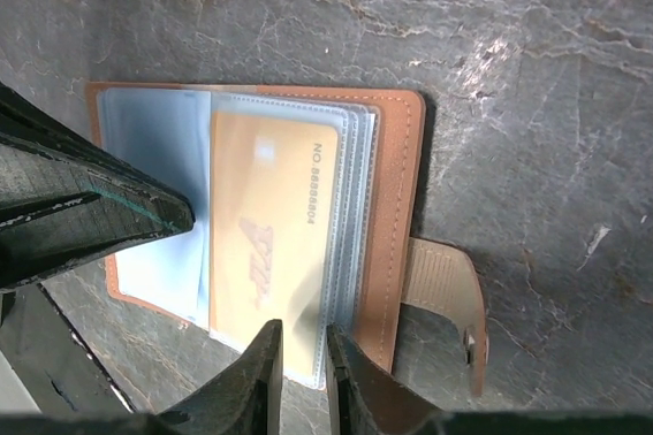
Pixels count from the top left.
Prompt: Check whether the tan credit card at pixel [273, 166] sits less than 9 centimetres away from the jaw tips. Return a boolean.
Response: true

